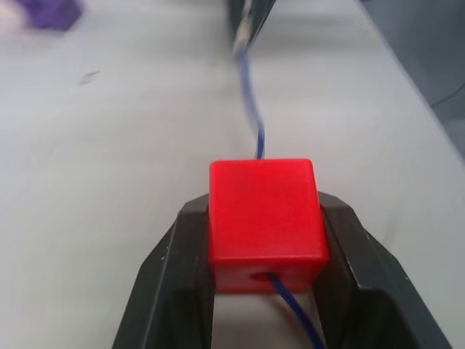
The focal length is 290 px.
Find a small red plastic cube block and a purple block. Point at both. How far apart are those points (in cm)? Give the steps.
Small red plastic cube block: pixel (267, 229), depth ~ 7.0 cm
Purple block: pixel (57, 14), depth ~ 16.8 cm
Offset across the image ~ 15.5 cm
Depth offset = 16.8 - 7.0 = 9.8 cm
Total distance = sqrt(offset across the image**2 + depth offset**2) = sqrt(15.5**2 + 9.8**2) = 18.3 cm
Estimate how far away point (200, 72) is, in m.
0.136
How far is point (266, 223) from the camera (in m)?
0.071
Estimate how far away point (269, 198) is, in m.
0.074
